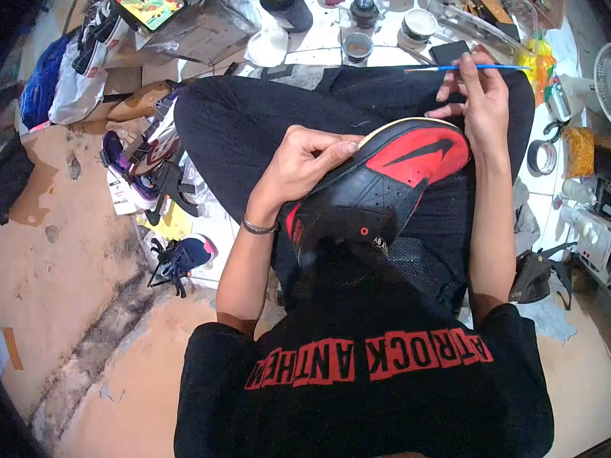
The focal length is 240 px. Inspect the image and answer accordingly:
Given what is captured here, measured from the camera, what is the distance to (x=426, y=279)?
284 mm

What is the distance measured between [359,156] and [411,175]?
6.5 centimetres

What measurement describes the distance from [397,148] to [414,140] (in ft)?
0.079

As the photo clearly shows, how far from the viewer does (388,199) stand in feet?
0.815

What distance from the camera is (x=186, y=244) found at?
1.988 feet

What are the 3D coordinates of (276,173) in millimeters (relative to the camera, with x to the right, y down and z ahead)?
(-33, -63, 259)

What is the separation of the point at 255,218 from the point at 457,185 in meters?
0.289

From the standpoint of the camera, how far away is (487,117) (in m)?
0.177

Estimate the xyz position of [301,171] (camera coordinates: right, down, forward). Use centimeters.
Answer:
(-0.5, -6.2, 24.9)

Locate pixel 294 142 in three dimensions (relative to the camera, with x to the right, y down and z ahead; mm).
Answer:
(-13, -91, 236)

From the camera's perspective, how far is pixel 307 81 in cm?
37.6

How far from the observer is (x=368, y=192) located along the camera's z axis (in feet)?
0.823

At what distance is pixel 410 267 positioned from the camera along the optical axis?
0.910 feet

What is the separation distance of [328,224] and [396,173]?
0.097 meters

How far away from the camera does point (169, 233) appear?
2.173 ft

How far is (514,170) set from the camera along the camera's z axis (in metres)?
0.254
